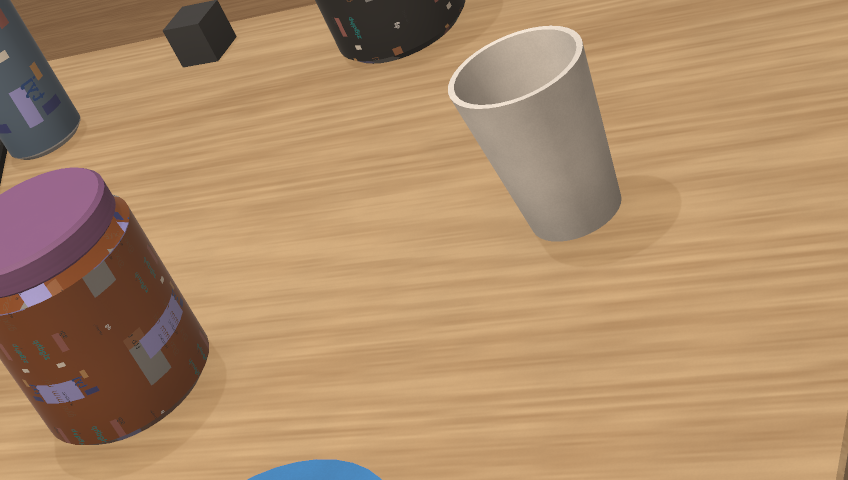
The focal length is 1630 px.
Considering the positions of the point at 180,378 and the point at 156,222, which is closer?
the point at 180,378

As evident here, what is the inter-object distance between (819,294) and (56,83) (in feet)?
1.935

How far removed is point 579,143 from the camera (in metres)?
0.733

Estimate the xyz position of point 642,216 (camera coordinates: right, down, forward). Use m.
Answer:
(0.101, -0.011, 0.756)

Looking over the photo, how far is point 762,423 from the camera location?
61.7 cm

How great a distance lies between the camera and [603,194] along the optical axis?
0.755 meters

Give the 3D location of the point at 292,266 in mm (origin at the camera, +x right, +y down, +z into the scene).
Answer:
(-68, 14, 843)

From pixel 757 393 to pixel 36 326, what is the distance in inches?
12.61

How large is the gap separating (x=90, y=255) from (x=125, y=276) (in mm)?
20

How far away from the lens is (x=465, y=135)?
0.881 metres

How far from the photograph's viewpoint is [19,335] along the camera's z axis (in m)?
0.737

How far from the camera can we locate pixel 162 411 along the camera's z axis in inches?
30.32

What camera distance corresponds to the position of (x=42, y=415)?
2.557 feet

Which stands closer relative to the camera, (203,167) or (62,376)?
(62,376)

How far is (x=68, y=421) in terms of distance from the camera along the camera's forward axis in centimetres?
76.7

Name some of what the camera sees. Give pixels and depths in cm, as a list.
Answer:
- cube (199,33): 108.1 cm

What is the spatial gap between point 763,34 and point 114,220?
345mm
